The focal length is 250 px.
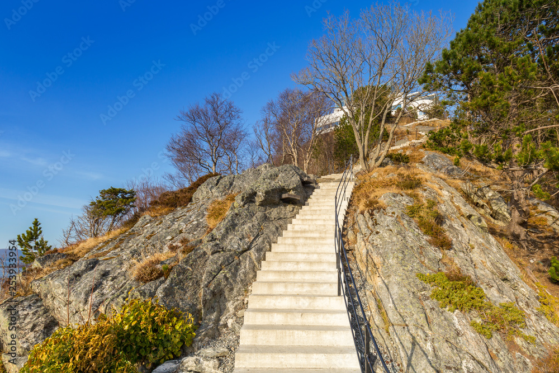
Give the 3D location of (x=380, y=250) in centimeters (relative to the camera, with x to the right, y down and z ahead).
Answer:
(309, 196, 771)

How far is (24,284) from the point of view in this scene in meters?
8.49

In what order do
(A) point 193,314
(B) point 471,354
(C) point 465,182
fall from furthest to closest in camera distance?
(C) point 465,182 > (A) point 193,314 > (B) point 471,354

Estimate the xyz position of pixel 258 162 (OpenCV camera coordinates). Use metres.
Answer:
(-3.05, -3.50, 36.84)

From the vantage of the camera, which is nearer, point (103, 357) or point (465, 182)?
point (103, 357)

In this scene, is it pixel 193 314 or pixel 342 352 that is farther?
pixel 193 314

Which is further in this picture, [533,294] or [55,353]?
[533,294]

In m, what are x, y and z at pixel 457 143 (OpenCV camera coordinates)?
(6.78, -1.64, 9.64)

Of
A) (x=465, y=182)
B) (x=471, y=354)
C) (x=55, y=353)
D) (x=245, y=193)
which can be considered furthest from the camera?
(x=465, y=182)

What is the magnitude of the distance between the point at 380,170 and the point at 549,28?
8019 mm

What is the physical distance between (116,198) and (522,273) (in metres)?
22.6

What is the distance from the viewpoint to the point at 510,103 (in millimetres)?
8867

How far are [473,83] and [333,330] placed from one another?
35.0 ft

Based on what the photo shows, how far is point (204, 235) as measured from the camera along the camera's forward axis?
358 inches

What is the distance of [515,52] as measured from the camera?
9711 millimetres

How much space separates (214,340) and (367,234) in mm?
5535

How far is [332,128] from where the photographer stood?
29438 millimetres

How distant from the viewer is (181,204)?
13.3 meters

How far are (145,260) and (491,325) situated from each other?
9.07 m

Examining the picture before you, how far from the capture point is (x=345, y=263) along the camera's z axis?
7930 mm

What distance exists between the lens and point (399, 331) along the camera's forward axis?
5.88 metres

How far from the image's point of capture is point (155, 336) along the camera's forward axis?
5.62 metres

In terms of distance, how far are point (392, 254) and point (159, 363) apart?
6520 millimetres
